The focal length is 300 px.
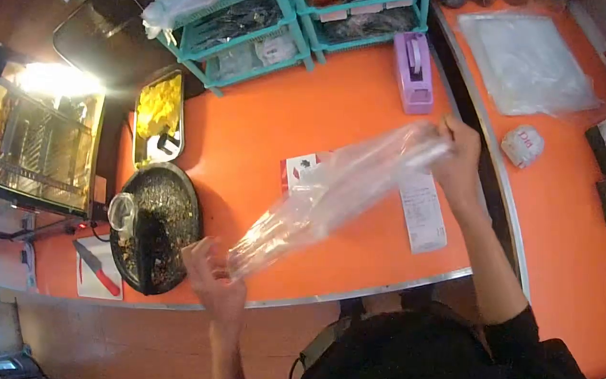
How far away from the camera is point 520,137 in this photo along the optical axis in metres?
0.431

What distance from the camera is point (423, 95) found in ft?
1.890

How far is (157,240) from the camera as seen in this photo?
0.706 meters

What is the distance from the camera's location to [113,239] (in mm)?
734

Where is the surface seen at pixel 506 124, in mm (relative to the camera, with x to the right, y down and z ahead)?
(403, -133, 475)

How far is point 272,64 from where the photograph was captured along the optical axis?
0.728 meters

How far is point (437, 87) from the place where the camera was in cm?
63.1

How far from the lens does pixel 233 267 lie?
0.393 m

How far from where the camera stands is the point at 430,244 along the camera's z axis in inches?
21.87

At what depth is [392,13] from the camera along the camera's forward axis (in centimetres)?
63.9
